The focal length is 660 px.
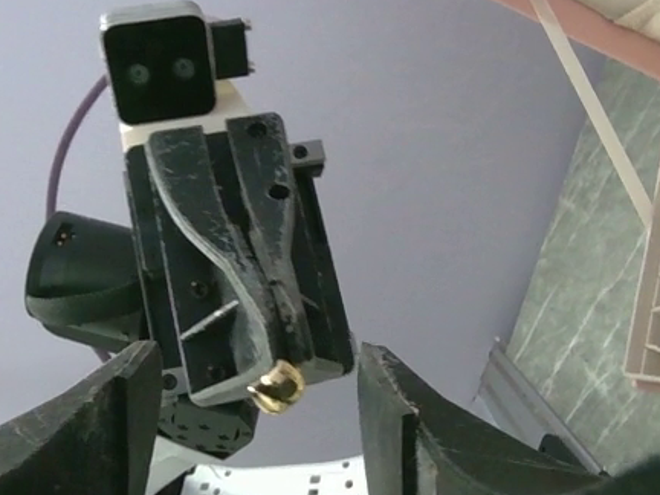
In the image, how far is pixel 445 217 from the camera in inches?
29.31

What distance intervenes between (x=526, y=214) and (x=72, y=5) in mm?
534

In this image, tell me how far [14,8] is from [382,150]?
1.367ft

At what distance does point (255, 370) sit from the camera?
6.64 inches

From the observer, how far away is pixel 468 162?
2.408ft

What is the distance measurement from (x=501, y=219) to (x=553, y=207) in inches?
2.29

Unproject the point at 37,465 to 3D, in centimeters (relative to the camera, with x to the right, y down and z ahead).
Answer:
(-3.6, 2.7, 7.8)

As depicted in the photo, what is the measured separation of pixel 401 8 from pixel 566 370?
15.56 inches

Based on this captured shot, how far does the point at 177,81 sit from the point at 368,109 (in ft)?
1.551

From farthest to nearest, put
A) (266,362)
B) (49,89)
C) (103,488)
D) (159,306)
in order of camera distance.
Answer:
(49,89), (159,306), (266,362), (103,488)

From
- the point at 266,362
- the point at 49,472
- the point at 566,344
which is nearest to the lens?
the point at 49,472

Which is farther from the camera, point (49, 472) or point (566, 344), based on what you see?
point (566, 344)

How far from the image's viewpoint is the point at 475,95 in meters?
0.720

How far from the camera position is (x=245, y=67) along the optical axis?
0.281 metres

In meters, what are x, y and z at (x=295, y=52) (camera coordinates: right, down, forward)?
(-0.037, -0.204, 0.705)

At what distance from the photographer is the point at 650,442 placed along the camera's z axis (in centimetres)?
46.6

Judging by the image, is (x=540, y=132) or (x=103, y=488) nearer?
(x=103, y=488)

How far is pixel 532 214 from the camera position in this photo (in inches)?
29.35

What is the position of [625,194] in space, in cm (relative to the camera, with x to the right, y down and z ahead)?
(25.4, -4.5, 59.0)

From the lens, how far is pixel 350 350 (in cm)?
24.2

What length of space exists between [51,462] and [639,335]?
353mm

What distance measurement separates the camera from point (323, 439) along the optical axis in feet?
2.602

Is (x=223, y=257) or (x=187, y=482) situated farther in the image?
(x=187, y=482)
